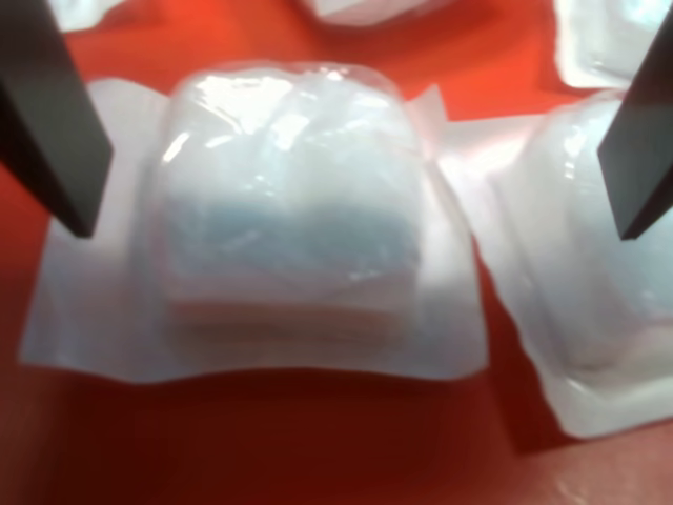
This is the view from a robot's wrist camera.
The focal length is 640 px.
Of the two, the spot at pixel [285, 82] and the spot at pixel [192, 43], the farther is the spot at pixel [192, 43].
Judging by eye, the spot at pixel [47, 298] is 12.7 centimetres from the camera.
The estimated distance from the spot at pixel [285, 82] to the spot at pixel [475, 65] is 6.7 centimetres.
From the lens, the spot at pixel [475, 65] is about 17.2 centimetres away.
